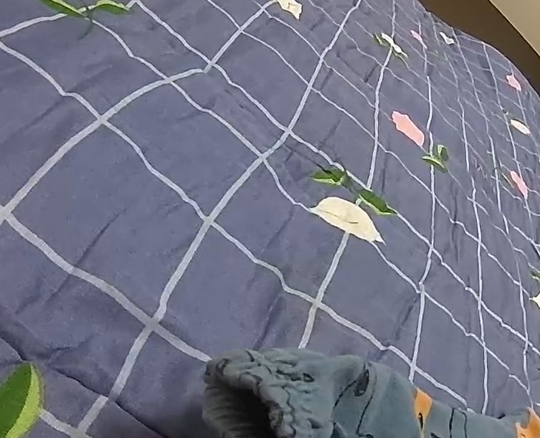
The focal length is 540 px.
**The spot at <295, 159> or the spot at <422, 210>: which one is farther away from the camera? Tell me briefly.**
The more distant is the spot at <422, 210>.

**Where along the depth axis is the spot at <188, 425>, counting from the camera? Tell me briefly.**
It's about 0.173 m away.

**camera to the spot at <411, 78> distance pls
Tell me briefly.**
The depth is 0.620 m.

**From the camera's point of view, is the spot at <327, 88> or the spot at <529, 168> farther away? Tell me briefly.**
The spot at <529, 168>.

